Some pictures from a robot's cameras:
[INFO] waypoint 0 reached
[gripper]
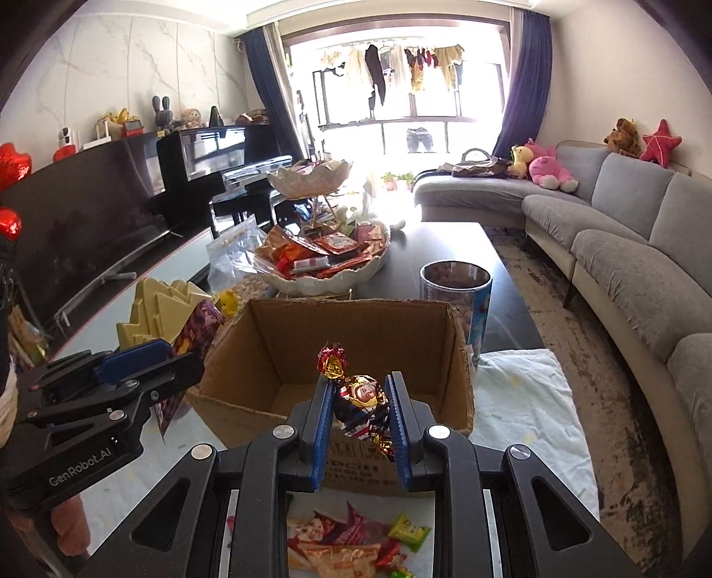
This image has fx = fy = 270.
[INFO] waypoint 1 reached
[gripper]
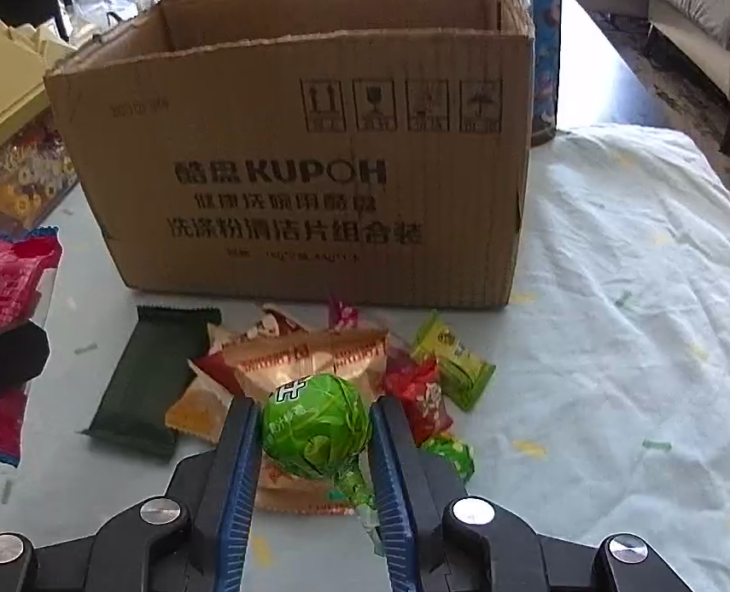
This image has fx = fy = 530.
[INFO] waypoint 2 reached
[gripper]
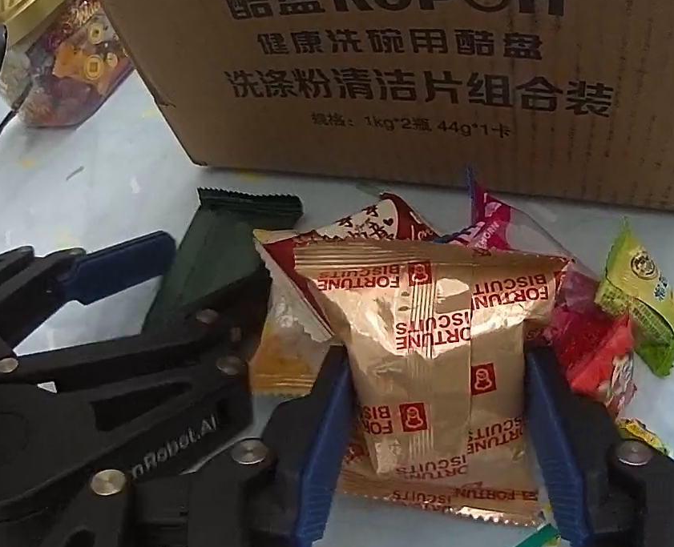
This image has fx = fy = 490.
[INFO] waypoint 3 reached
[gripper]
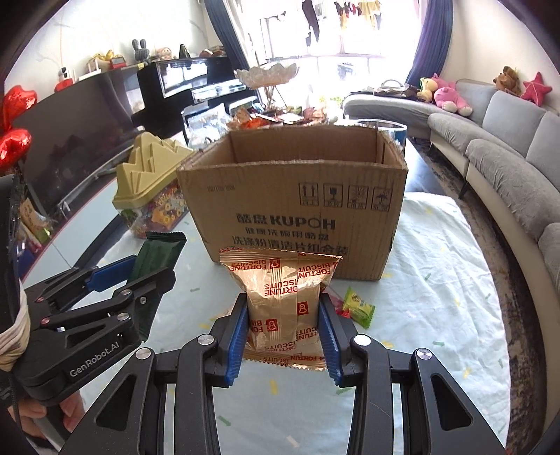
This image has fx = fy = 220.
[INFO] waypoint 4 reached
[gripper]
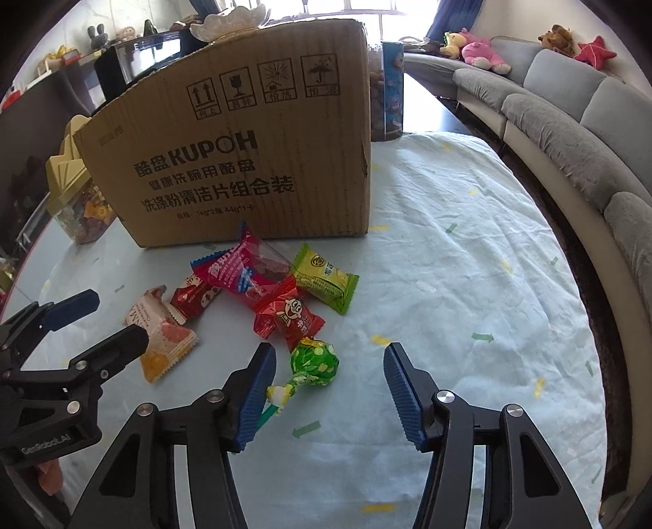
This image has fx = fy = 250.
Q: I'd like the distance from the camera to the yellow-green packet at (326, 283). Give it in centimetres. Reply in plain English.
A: The scene depth at the yellow-green packet at (326, 283) is 14.8 cm.
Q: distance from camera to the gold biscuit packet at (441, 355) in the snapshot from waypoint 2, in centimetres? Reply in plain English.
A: The gold biscuit packet at (441, 355) in the snapshot from waypoint 2 sits 10.5 cm from the camera.
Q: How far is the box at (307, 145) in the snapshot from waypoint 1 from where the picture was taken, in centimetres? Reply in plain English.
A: From the lens, the box at (307, 145) in the snapshot from waypoint 1 is about 21.8 cm away.
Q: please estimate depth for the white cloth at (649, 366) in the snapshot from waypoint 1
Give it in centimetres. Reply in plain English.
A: The camera is separated from the white cloth at (649, 366) in the snapshot from waypoint 1 by 24.2 cm.
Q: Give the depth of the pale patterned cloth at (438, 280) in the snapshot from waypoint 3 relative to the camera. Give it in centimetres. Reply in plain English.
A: Seen from the camera, the pale patterned cloth at (438, 280) in the snapshot from waypoint 3 lies at a depth of 22.7 cm.
